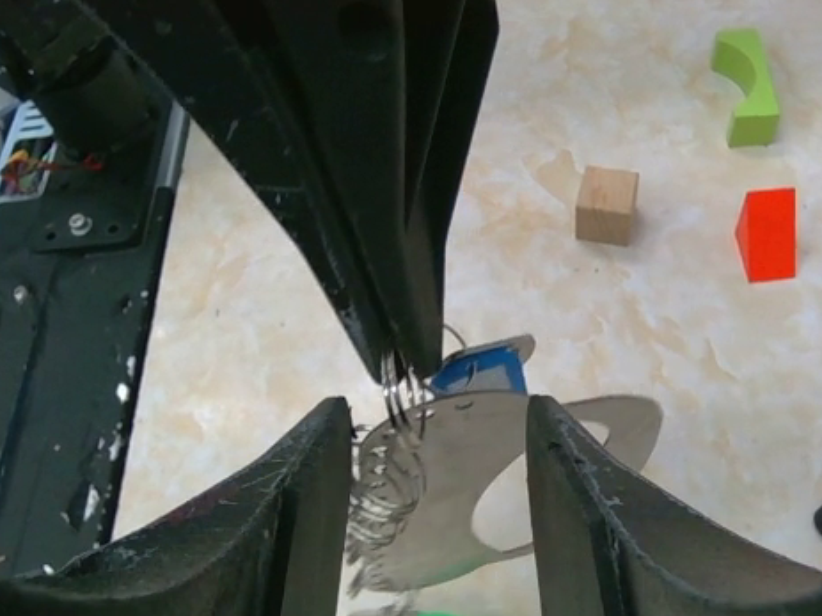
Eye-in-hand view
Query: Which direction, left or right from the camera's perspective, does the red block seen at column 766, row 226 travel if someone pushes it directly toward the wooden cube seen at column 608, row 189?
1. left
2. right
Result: 1. left
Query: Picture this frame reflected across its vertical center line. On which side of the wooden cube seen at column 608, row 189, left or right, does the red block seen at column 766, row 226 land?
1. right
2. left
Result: 2. left
